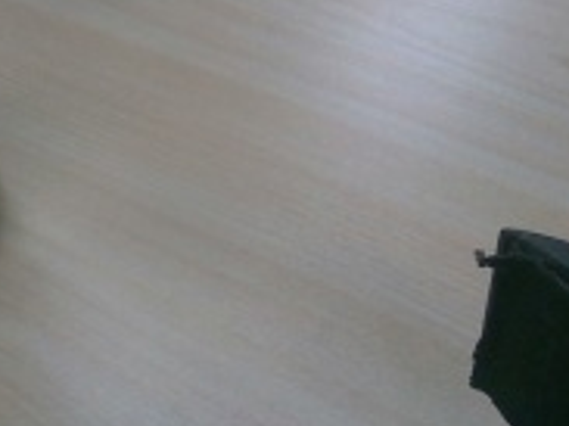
How much farther pixel 256,191 is than pixel 303,402 from the camera: 0.034 metres.
Between pixel 185,237 and pixel 119,104, the more distant from the lens is pixel 119,104.
The depth of pixel 147,331 is 0.146 metres.
The extra depth of pixel 536,35 over pixel 138,387 is 0.098 metres.
Straight-line distance, pixel 536,35 to pixel 147,331: 0.164 metres.
